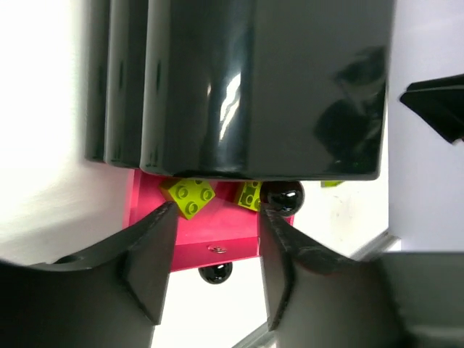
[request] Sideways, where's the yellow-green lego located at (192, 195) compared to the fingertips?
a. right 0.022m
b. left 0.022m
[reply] b. left 0.022m
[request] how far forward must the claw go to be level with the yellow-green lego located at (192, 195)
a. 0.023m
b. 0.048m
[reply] b. 0.048m
